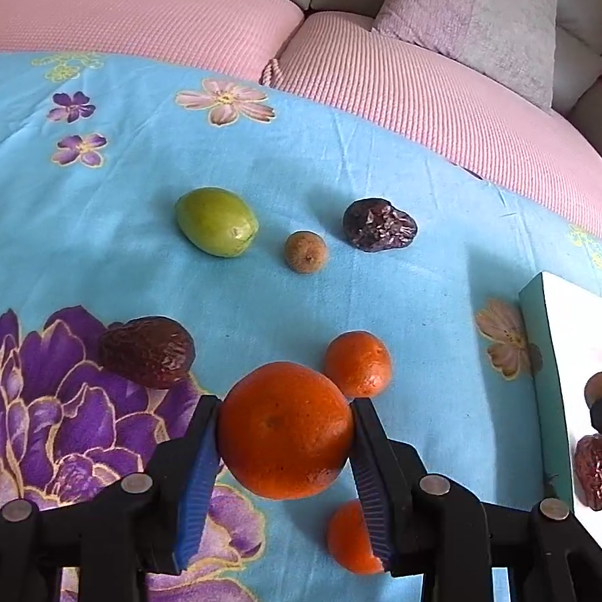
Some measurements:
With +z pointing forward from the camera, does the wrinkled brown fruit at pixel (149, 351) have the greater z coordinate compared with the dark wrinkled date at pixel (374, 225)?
no

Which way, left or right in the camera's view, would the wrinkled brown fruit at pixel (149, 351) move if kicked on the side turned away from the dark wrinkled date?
right

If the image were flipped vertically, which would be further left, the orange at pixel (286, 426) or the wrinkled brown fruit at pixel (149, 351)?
the wrinkled brown fruit

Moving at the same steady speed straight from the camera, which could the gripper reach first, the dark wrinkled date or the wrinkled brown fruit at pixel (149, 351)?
the wrinkled brown fruit

